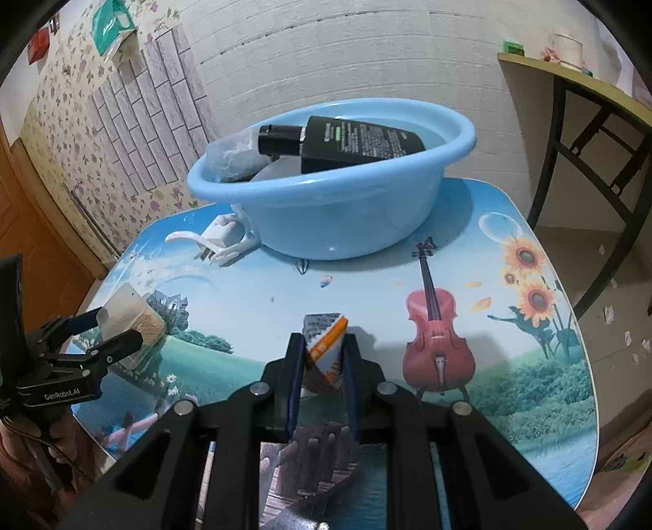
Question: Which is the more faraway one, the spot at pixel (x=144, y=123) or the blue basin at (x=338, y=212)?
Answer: spot at pixel (x=144, y=123)

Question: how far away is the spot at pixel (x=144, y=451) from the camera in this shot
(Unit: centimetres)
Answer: 4.1

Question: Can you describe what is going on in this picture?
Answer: A black gripper holds a small orange, white and grey item over a table printed with a scenic picture, where a light blue basin with a black bottle in it also sits.

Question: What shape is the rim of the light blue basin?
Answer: Round

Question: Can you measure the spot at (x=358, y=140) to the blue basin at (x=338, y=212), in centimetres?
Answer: 5.6

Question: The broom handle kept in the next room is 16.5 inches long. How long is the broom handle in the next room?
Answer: The broom handle is 16.5 inches long.

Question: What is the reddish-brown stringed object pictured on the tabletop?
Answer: A violin

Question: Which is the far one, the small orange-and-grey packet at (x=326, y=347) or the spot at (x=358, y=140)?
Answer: spot at (x=358, y=140)

